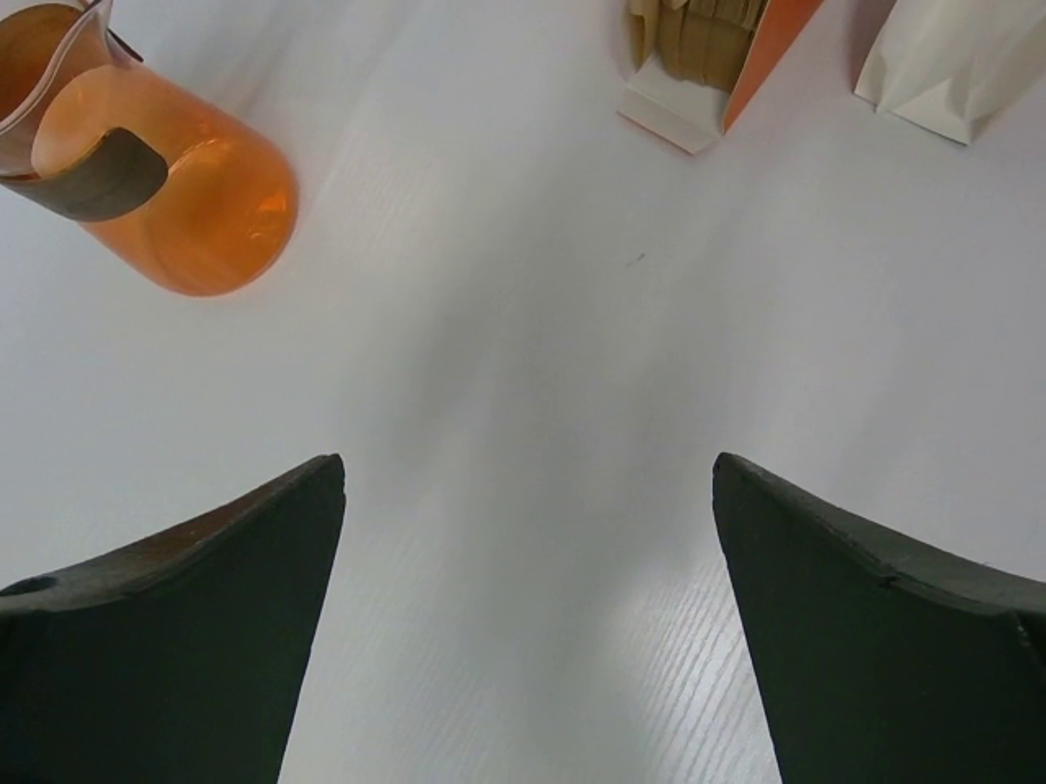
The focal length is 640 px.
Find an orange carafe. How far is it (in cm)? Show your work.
Position in the image: (190, 195)
Edges: (69, 216), (181, 90)
Size in the image = sqrt((181 - 69)^2 + (216 - 90)^2) = 169 px
Real size: about 6.5 cm
Depth = focal length * real size / size in the image = 640 * 6.5 / 169 = 24.6 cm
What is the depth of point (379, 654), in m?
0.280
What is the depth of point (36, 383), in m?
0.327
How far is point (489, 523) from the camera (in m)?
0.281
